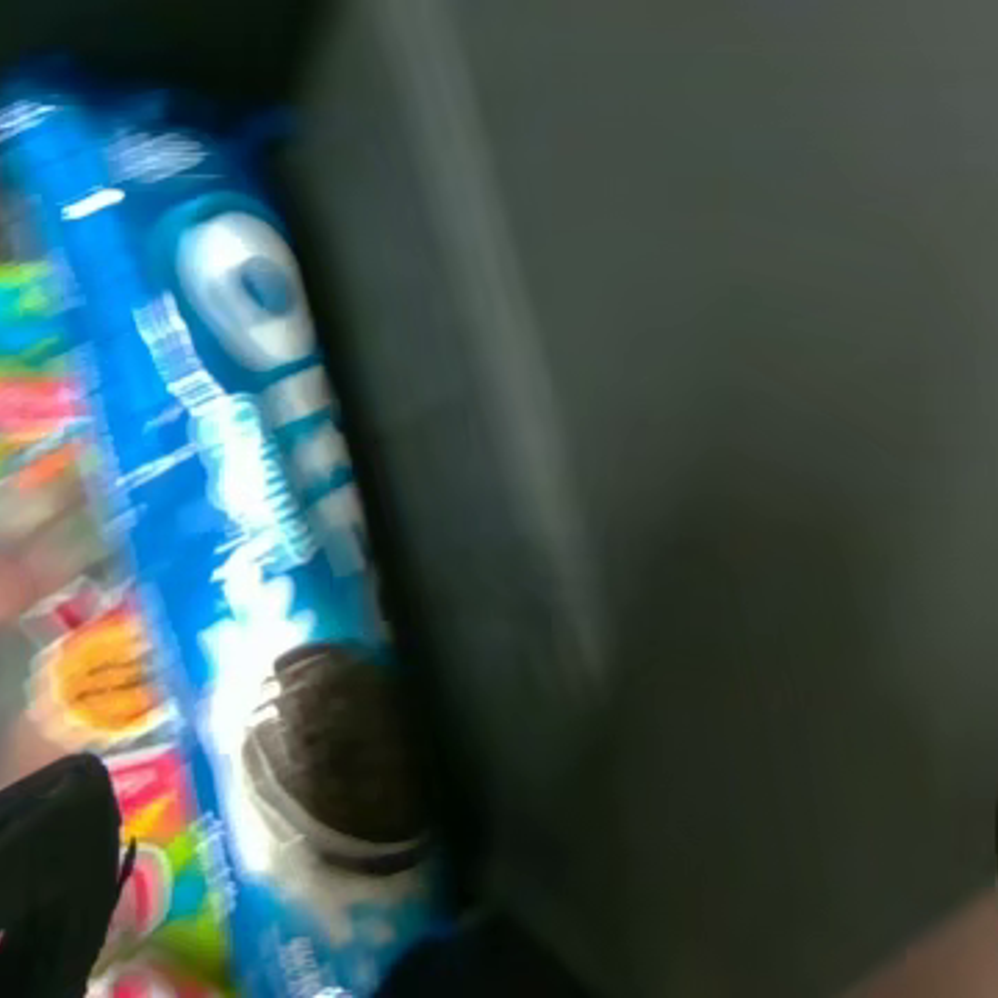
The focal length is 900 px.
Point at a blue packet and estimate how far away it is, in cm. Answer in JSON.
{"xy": [148, 220], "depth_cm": 15.8}
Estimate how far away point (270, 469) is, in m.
0.163
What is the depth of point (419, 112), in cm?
14.1
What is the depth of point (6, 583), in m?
0.163
